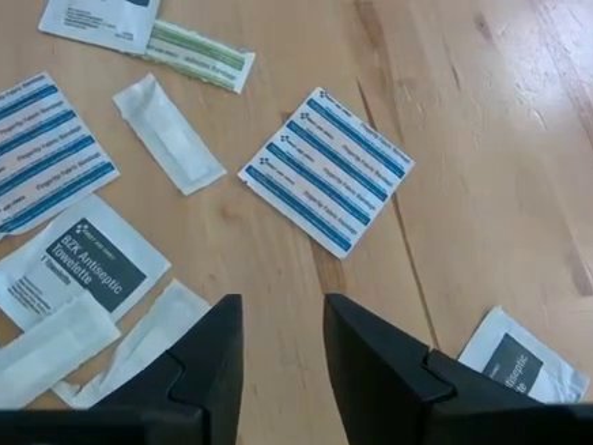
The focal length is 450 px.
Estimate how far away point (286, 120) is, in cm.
21.0
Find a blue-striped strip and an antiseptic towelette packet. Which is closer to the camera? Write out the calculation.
Blue-striped strip: at (325, 172), depth ≈ 20.5 cm
Antiseptic towelette packet: at (76, 266), depth ≈ 17.5 cm
Compare the depths: 17.5 < 20.5
Closer to the camera: antiseptic towelette packet
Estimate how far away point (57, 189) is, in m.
0.184
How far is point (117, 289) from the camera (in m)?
0.175
